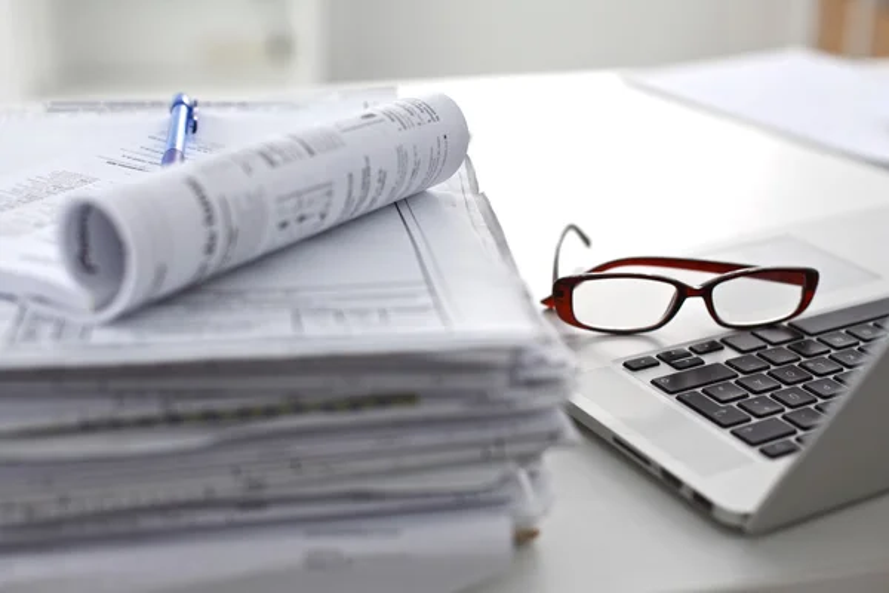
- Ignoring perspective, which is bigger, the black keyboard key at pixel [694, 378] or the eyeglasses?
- The bigger one is the eyeglasses.
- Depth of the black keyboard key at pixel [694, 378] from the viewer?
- It's about 787 mm away.
